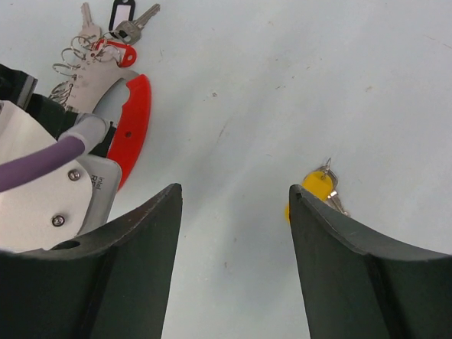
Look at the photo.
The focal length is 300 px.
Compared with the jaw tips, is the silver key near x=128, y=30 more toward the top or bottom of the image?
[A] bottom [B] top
B

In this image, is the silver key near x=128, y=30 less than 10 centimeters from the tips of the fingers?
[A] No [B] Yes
A

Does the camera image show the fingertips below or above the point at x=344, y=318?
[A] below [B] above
B

